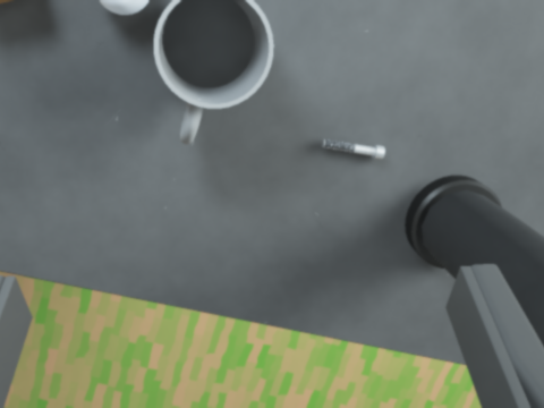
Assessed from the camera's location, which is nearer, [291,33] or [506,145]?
[291,33]

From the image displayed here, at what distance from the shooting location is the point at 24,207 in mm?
485

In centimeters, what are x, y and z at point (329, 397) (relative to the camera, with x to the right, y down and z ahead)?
(16.7, 56.4, 165.1)

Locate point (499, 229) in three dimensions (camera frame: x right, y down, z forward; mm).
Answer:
(174, 20, 439)

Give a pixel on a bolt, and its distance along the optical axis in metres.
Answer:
(355, 149), 0.503 metres

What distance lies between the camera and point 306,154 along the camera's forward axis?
0.51 meters

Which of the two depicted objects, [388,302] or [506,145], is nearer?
[506,145]

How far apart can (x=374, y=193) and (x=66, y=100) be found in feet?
0.94

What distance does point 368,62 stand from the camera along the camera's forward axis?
490mm

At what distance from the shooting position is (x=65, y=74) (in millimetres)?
454

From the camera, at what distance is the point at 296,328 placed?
0.57 metres

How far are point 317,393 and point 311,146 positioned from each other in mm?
1288

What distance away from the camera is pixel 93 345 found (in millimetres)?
1479

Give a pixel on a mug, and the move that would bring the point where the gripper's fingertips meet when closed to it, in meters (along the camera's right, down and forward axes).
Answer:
(212,54), offset (-0.042, -0.143, 0.335)

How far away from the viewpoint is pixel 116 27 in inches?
17.66

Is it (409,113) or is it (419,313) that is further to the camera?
(419,313)

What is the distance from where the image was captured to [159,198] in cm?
50.1

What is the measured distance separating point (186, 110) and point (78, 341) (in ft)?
3.90

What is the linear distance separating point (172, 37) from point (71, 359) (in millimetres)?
1252
